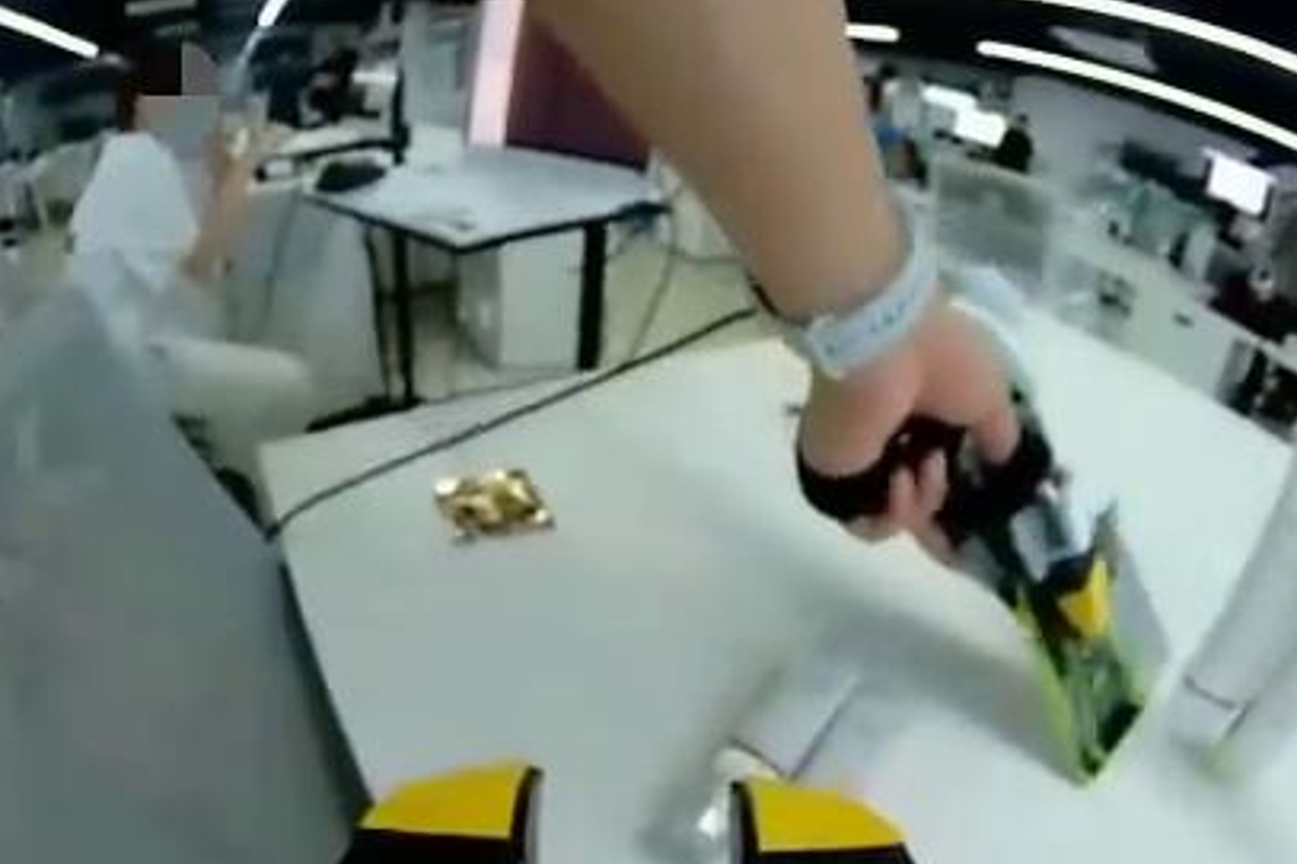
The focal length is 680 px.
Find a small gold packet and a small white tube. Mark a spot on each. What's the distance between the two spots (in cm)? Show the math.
Small gold packet: at (495, 502), depth: about 41.8 cm
Small white tube: at (788, 738), depth: about 24.8 cm
Offset in the image plane: about 16.9 cm
Depth offset = 41.8 - 24.8 = 17.0 cm
Straight-line distance = sqrt(offset in the image plane^2 + depth offset^2) = sqrt(16.9^2 + 17.0^2) = 24.0 cm
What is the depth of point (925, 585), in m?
0.377
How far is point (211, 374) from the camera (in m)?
1.121
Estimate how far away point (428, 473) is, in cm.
44.1
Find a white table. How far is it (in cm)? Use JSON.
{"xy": [616, 594], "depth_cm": 35.5}
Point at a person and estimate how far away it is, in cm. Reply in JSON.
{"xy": [157, 212], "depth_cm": 97.2}
